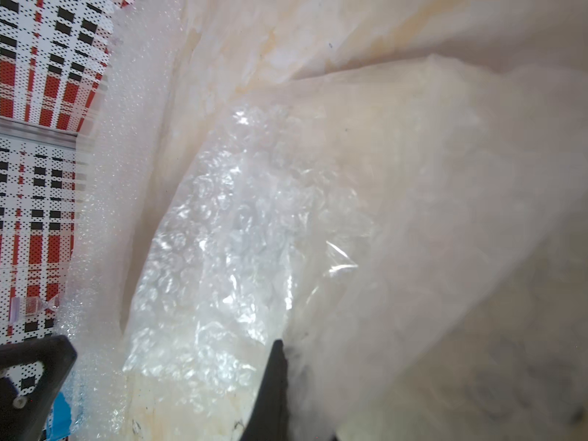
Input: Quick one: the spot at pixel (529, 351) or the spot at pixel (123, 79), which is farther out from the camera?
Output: the spot at pixel (123, 79)
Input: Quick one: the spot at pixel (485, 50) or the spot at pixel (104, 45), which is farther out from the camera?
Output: the spot at pixel (104, 45)
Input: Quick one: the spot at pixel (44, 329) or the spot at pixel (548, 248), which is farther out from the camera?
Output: the spot at pixel (44, 329)
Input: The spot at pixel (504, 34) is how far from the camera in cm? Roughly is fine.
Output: approx. 9 centimeters
